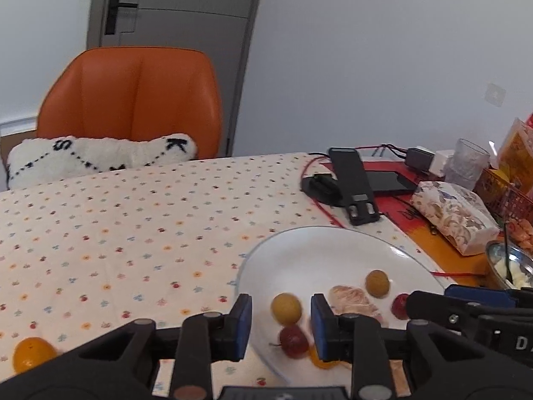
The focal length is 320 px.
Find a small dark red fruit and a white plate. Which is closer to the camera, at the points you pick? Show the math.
Small dark red fruit: at (292, 338), depth ≈ 22.8 cm
White plate: at (304, 261), depth ≈ 31.2 cm
Depths: 22.8 < 31.2
Closer: small dark red fruit
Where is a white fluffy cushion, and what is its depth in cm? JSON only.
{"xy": [35, 161], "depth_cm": 52.3}
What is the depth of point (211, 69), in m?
0.658
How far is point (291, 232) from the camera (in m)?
0.313
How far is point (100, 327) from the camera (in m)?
0.218
